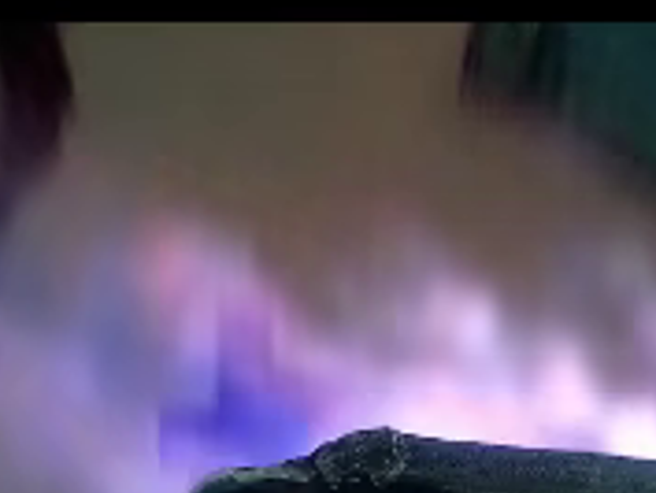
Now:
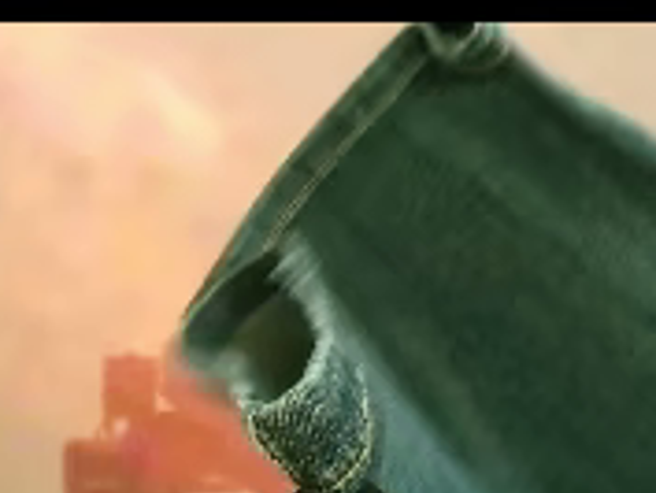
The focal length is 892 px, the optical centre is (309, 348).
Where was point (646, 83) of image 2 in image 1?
out of view
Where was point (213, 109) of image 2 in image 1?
out of view
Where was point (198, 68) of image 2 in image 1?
out of view
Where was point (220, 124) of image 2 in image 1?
out of view
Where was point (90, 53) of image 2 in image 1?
out of view
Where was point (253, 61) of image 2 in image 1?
out of view
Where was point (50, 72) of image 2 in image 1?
out of view
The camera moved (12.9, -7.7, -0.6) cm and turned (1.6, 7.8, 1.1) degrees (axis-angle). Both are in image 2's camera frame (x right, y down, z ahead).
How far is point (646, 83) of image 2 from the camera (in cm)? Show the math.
In image 1: out of view, so can't triangulate
Estimated depth: about 43.8 cm
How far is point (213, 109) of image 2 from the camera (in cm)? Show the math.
In image 1: out of view, so can't triangulate
Estimated depth: about 39.7 cm
